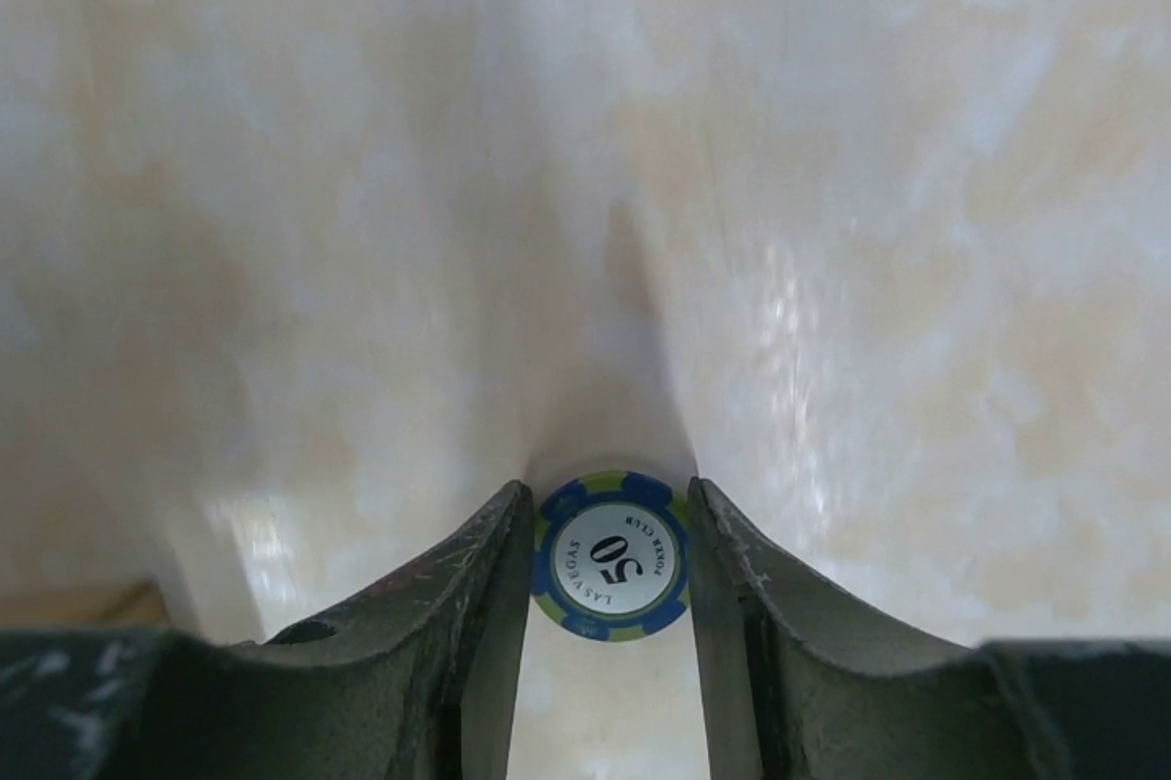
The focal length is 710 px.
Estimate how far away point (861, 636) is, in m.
0.072
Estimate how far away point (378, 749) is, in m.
0.053
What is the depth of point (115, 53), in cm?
12.9
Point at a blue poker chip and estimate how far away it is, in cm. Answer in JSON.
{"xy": [612, 535], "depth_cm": 15.0}
